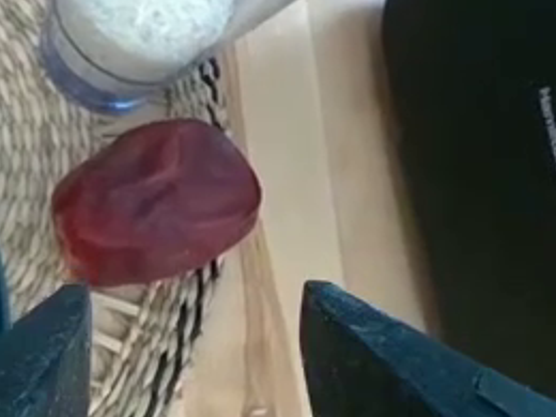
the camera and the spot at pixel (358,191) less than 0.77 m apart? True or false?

true

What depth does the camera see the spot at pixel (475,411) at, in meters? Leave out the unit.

0.074

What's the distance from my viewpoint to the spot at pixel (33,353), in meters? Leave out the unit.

0.076

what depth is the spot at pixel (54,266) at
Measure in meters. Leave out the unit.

0.280

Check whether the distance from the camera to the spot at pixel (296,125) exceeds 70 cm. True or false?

false

